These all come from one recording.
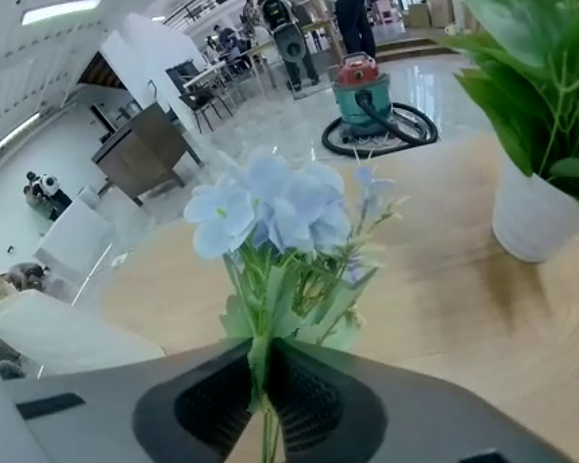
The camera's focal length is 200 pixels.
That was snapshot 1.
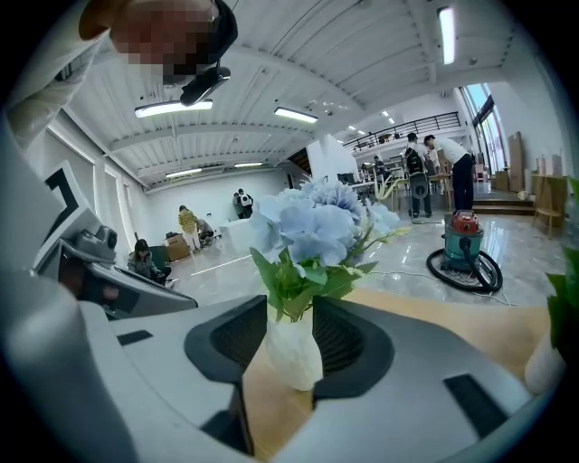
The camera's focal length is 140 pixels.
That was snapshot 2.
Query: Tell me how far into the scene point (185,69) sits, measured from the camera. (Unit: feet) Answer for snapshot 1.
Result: 12
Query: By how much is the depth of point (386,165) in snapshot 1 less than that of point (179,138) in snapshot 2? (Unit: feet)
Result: 7
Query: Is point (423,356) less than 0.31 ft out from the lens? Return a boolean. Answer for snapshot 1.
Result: False
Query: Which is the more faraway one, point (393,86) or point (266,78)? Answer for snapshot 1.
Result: point (266,78)
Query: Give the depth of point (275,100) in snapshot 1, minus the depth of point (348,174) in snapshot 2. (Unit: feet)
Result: -8
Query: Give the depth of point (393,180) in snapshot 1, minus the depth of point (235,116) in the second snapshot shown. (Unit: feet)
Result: -7
